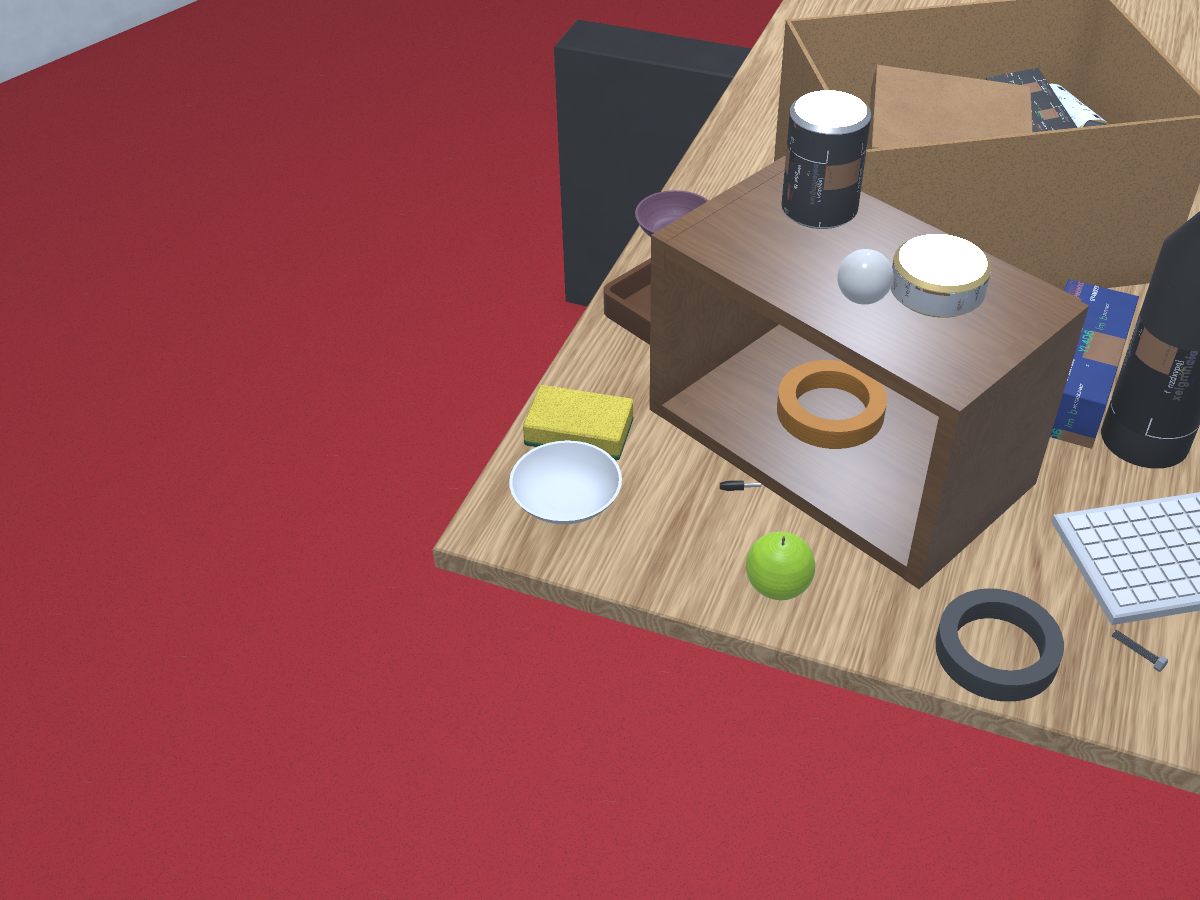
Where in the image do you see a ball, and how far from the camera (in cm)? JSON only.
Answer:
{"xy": [865, 276], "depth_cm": 116.3}

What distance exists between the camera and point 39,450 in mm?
2714

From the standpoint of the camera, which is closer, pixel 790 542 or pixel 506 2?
pixel 790 542

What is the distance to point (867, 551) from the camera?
1282 millimetres

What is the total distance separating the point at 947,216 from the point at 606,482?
19.10 inches

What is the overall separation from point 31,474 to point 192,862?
0.98 meters

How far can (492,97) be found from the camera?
3.69 m

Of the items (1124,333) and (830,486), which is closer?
(830,486)

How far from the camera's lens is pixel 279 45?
392.3cm

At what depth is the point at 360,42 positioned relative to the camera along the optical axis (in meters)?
3.93

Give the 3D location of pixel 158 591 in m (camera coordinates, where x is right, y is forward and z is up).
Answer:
(-0.804, 2.442, -0.258)

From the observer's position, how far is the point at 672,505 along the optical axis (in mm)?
1336

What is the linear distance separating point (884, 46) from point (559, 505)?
0.74 meters

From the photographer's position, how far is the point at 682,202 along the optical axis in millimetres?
1683

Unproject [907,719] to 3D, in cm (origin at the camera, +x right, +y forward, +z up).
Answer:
(50.8, 221.4, -44.5)

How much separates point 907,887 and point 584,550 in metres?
1.02

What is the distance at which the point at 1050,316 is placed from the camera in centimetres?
118.0

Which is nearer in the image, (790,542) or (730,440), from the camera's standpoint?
(790,542)
